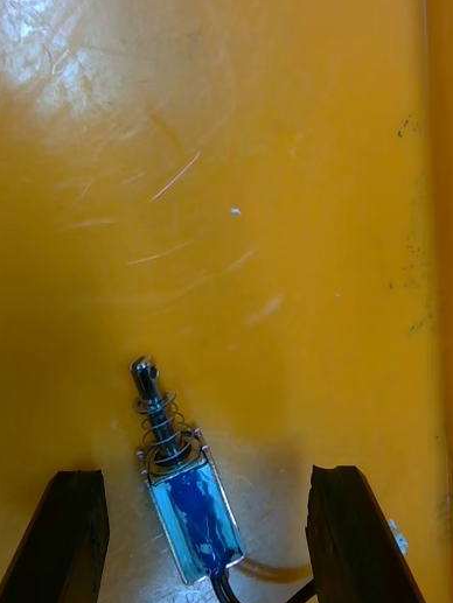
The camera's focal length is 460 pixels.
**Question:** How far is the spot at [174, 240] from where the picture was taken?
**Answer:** About 102 mm.

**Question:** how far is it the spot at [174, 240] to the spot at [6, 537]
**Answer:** About 76 mm.

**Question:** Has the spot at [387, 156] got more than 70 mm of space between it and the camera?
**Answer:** Yes.

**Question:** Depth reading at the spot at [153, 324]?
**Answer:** About 104 mm.

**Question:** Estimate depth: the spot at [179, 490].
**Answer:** About 105 mm.

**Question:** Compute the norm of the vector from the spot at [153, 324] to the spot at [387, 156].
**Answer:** About 72 mm.

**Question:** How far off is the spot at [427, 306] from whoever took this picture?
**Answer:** About 132 mm.

